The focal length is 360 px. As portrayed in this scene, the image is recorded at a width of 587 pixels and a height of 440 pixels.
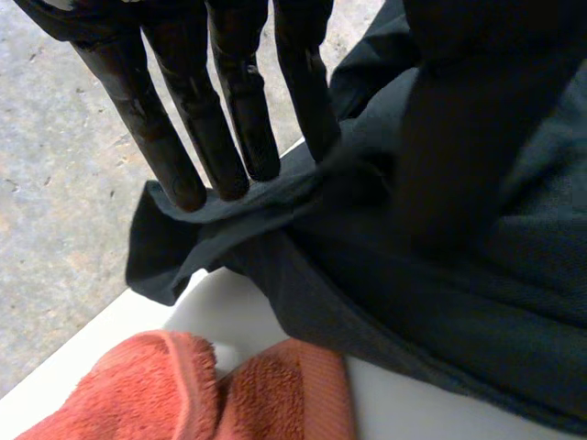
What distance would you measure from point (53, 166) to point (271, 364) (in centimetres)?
38.6

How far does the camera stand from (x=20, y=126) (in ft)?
1.258

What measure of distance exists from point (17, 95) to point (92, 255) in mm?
188

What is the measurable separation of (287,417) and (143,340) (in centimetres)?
7.7

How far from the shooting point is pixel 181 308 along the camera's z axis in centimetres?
28.3

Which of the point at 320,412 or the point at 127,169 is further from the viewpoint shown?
the point at 127,169

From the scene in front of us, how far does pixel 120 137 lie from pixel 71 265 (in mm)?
160

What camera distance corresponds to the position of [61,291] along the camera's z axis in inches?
16.04

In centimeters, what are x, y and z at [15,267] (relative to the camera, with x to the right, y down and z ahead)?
(-30.1, 4.8, 38.5)

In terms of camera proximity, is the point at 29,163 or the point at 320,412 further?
the point at 29,163

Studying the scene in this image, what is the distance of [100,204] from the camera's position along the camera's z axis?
42.4 centimetres

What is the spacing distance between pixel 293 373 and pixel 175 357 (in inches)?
1.79

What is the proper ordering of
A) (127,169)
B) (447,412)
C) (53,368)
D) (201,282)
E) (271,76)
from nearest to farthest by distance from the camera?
(447,412) < (201,282) < (53,368) < (127,169) < (271,76)

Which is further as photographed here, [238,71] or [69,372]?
[69,372]

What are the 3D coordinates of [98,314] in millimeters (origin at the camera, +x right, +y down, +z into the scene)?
(-233, 109, 425)

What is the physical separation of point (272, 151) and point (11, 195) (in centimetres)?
37.7

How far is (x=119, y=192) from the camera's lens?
43.4 centimetres

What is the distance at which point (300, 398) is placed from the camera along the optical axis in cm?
12.3

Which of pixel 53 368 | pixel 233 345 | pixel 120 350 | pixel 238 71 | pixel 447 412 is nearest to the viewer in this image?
pixel 447 412

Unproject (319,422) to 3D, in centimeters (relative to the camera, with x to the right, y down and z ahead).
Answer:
(0.8, 6.3, 11.3)

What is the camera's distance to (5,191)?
379 millimetres

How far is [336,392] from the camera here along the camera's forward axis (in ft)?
0.395

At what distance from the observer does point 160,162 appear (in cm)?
12.1
